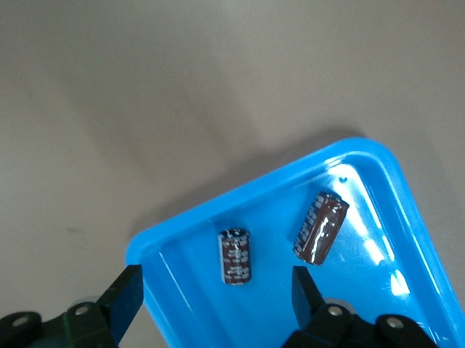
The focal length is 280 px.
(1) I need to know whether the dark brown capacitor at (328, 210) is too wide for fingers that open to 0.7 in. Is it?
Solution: yep
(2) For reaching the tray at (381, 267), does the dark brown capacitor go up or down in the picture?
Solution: down
